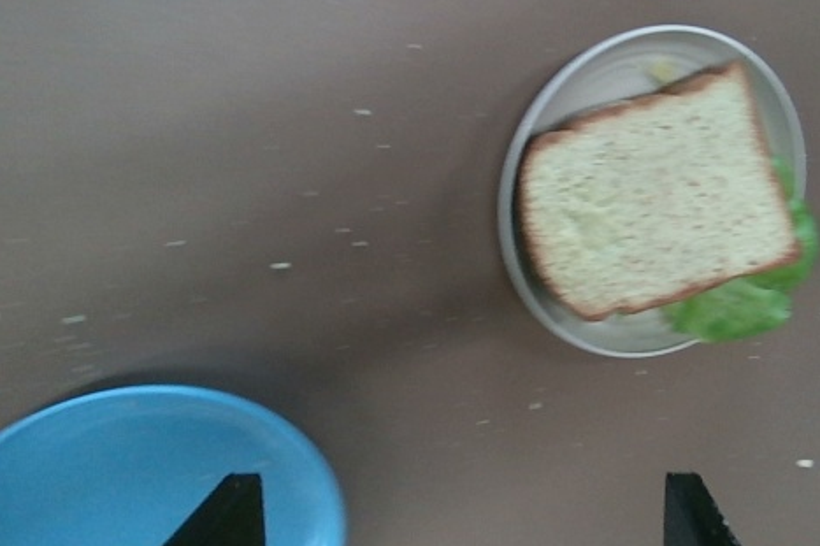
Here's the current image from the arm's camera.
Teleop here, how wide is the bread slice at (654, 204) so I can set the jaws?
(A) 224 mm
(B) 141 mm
B
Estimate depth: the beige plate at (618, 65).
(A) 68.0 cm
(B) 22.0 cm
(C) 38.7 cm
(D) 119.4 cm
C
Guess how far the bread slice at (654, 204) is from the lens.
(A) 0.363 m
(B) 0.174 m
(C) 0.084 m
A
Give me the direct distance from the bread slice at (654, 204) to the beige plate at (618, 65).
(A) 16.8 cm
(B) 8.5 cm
B
